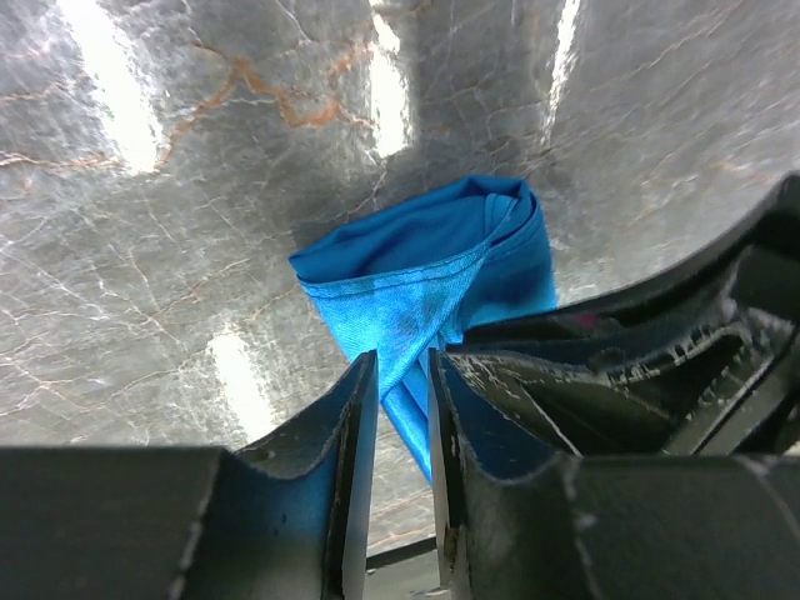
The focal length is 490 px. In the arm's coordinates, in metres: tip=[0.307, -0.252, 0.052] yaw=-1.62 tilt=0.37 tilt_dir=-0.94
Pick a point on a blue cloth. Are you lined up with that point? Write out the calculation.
Blue cloth: at (454, 259)
Spot straight below the gripper: (386, 326)
Error right in the picture ≈ 0.022 m
Error up in the picture ≈ 0.024 m
Picture right, in the arm's axes = (cos(yaw), sin(yaw)) = (cos(-1.62), sin(-1.62)) = (-0.049, -0.999)
Picture up, in the arm's axes = (-sin(yaw), cos(yaw)) = (0.999, -0.049)
Move = error right × picture right + error up × picture up = 0.022 × (-0.049, -0.999) + 0.024 × (0.999, -0.049) = (0.023, -0.023) m
Target = tip + move = (0.307, -0.252) + (0.023, -0.023) = (0.330, -0.275) m
Distance to move = √(0.023² + (-0.023)²) = 0.033 m
Lined up (within 0.02 m)? 0.033 ≥ 0.02, so no
